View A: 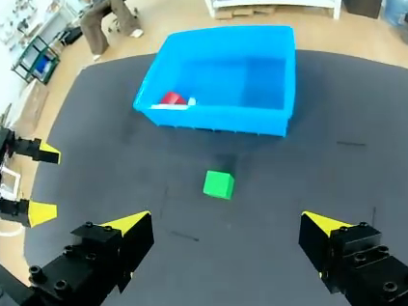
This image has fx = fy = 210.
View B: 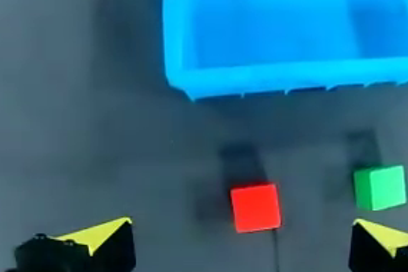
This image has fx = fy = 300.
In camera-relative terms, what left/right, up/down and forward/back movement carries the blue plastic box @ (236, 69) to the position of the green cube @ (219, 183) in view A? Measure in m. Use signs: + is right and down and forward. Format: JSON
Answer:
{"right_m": -0.023, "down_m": 0.182, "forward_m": -0.098}
